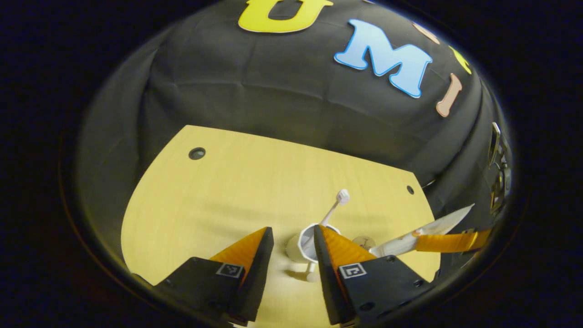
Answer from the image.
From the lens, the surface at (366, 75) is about 40.5 centimeters away.
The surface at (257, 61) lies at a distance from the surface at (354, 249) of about 63.1 centimeters.
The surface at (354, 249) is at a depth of 9.0 centimeters.
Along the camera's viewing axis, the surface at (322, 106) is 52.7 centimeters out.
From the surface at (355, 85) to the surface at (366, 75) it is 7.7 centimeters.
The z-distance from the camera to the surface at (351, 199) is 40.7 centimeters.
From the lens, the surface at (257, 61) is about 39.8 centimeters away.
